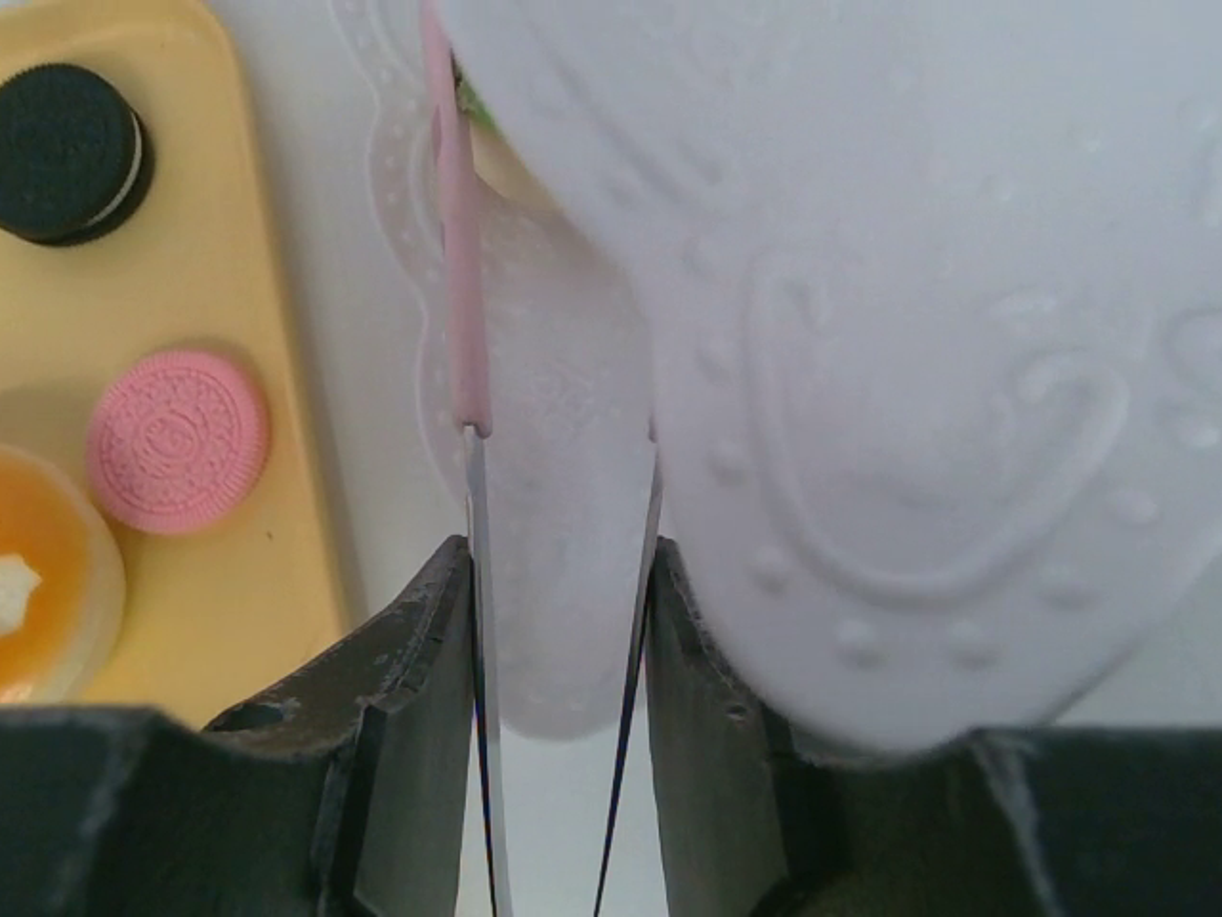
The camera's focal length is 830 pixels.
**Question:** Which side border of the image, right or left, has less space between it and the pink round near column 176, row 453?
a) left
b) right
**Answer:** a

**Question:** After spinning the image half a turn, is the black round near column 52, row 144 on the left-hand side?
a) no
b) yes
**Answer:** a

